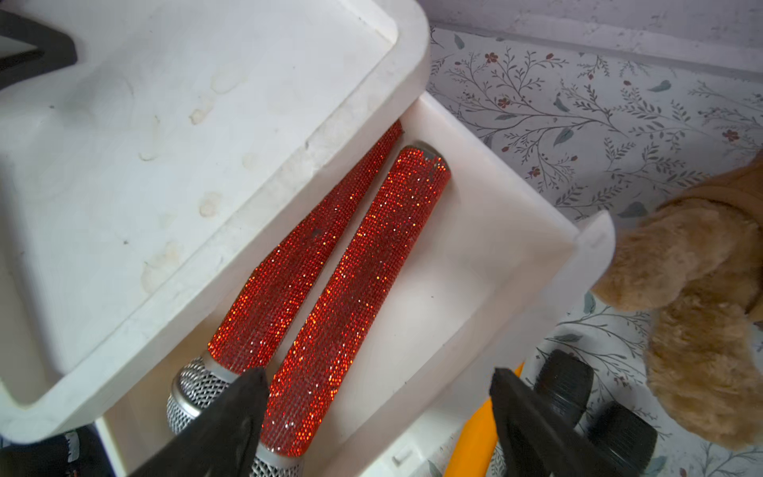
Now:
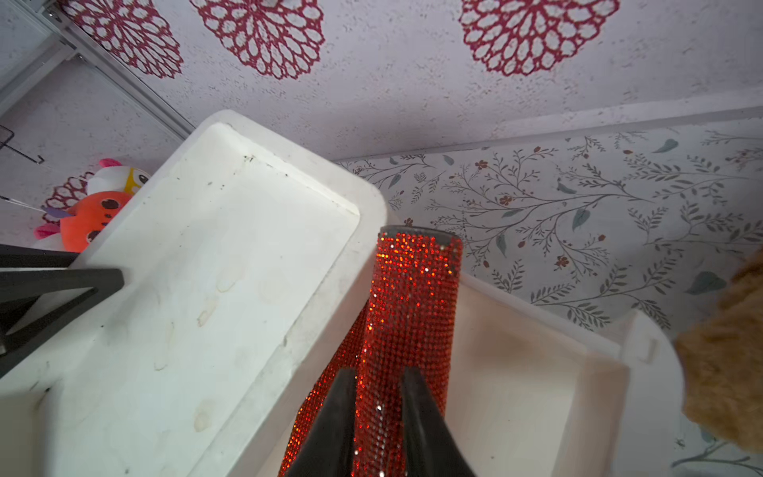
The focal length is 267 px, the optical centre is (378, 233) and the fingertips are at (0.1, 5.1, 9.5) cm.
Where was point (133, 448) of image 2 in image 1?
[128, 225]
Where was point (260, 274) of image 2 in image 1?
[268, 81]
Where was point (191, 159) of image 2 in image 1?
out of view
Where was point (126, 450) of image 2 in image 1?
[119, 226]
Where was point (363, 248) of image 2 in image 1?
[397, 71]
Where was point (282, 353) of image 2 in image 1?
[303, 155]
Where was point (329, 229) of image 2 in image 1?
[353, 48]
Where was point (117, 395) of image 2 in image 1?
[95, 178]
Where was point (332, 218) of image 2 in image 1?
[357, 35]
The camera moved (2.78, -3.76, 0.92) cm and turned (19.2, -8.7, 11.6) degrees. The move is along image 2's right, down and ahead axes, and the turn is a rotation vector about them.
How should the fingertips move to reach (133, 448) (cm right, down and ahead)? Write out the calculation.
Match in image 1: (128, 225)
Lens distortion: small, but non-square pixels can throw off triangulation
Estimated depth ≈ 14.7 cm
Right of the camera ≈ -13.5 cm
Down from the camera ≈ 11.0 cm
From the fingertips = (right, down, depth) - fingertips = (-13.5, 11.0, 14.7) - (0.1, 5.1, 9.5) = (-13.6, 5.9, 5.2) cm
Between the fingers? no
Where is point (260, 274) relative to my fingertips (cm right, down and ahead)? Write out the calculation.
Match in image 1: (268, 81)
Lens distortion: small, but non-square pixels can throw off triangulation
Estimated depth ≈ 17.1 cm
Right of the camera ≈ -7.5 cm
Down from the camera ≈ 2.4 cm
From the fingertips = (right, down, depth) - fingertips = (-7.5, 2.4, 17.1) - (0.1, 5.1, 9.5) = (-7.6, -2.7, 7.6) cm
Between the fingers? no
